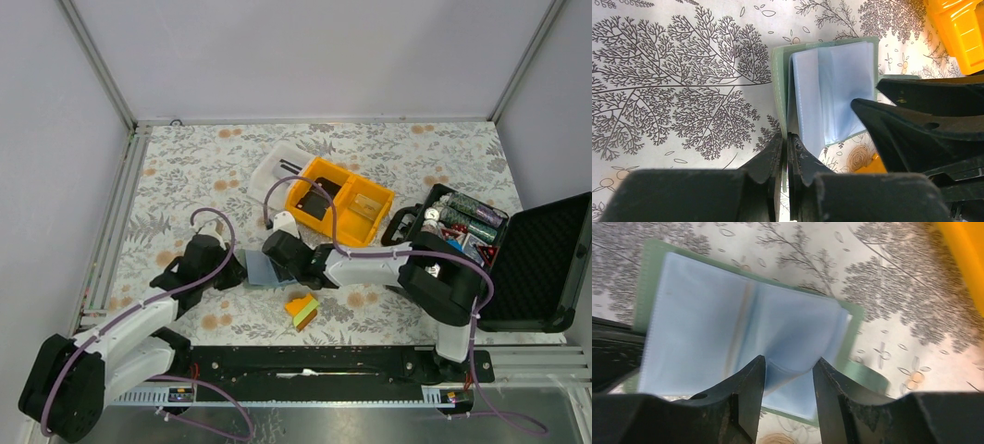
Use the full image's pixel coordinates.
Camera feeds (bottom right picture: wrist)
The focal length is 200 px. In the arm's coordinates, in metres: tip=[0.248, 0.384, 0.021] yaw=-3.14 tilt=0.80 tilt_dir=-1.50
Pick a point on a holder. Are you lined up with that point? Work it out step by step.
Holder: pixel (698, 338)
Going straight down, the gripper lands at: (788, 359)
Gap right in the image ≈ -0.068 m
Gap up in the image ≈ 0.016 m
Image right, in the arm's axes = (cos(yaw), sin(yaw)) = (cos(-3.14), sin(-3.14)) = (-1.000, -0.002)
Image up, in the arm's axes = (-sin(yaw), cos(yaw)) = (0.002, -1.000)
Move = gap right · image right + gap up · image up = -0.068 · (-1.000, -0.002) + 0.016 · (0.002, -1.000) = (0.068, -0.016) m
Goal = tip + move = (0.248, 0.384) + (0.068, -0.016) = (0.316, 0.368) m
Distance to move = √(0.068² + (-0.016)²) = 0.070 m
Lined up (within 0.02 m)? 0.070 ≥ 0.02, so no
